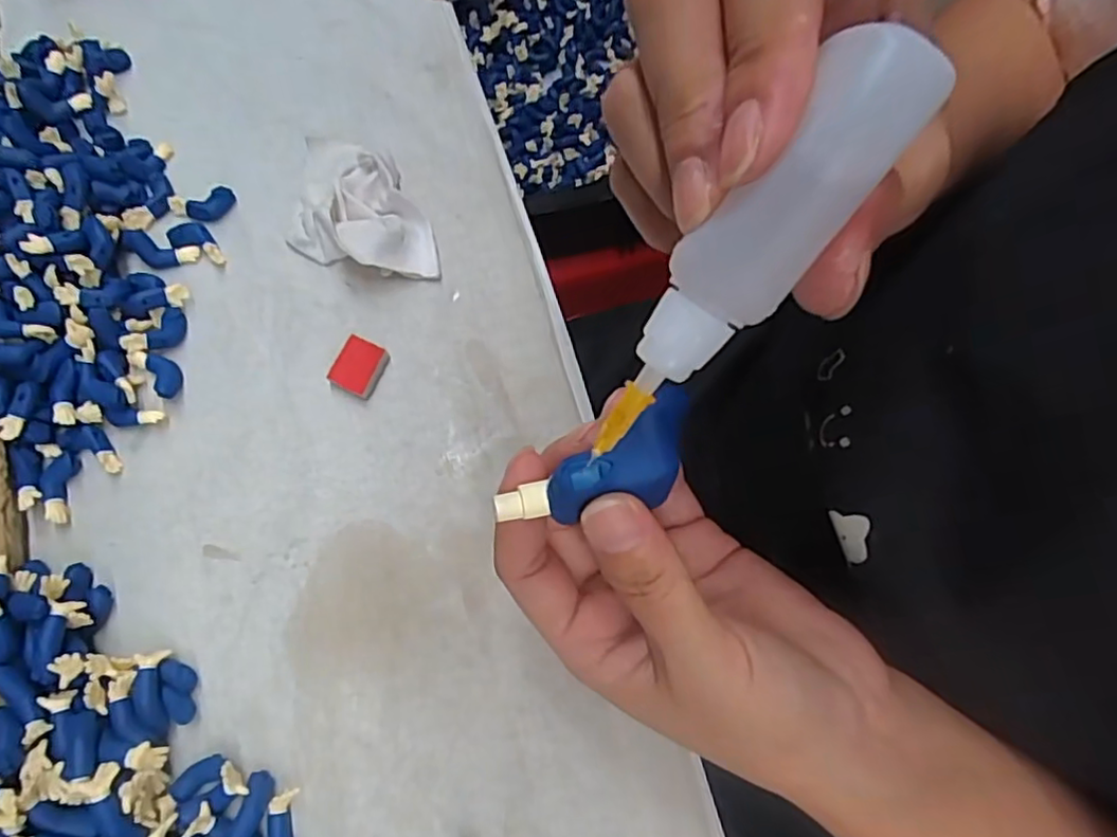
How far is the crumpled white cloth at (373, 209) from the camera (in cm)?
28.5
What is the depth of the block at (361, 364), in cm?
27.3
